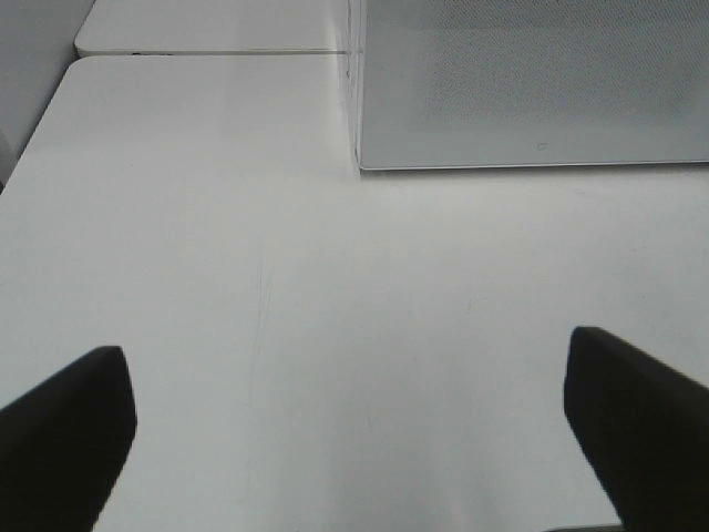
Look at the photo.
1. Does the TCP fall short of the microwave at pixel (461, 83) after 63 centimetres along its heading? Format: JSON
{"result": false}
2. up or down, end-effector frame, gripper line to the microwave, how far
Report lengths in centimeters. Round it. Format: JSON Positive means up.
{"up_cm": 3}
3. The microwave is on the left or the right of the end effector? Format: JSON
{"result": "right"}
